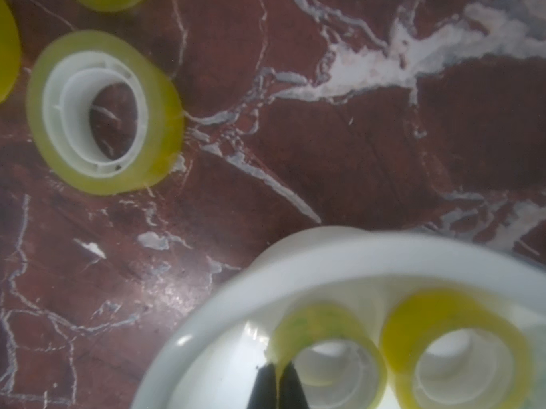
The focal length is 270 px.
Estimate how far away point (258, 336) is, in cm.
11.2
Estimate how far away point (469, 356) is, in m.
0.105
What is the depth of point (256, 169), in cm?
10.6
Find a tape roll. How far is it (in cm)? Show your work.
Location: (88, 60)
Endpoints: (55, 172), (147, 61)
Size in the image = √((147 - 55)² + (172 - 61)²) = 144 px
Physical size ≈ 4.7 cm
Distance from the camera = focal length · physical size / size in the image = 270 · 4.7 / 144 = 8.8 cm
